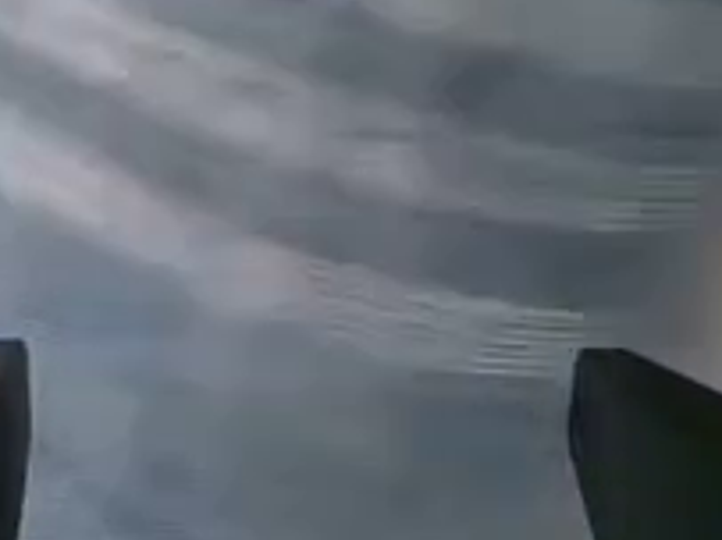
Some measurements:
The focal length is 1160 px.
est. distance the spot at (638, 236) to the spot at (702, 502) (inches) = 2.9
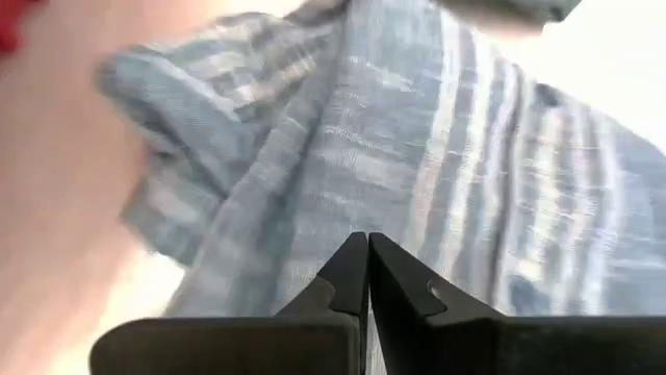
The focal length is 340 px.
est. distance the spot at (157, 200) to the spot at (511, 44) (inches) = 10.6
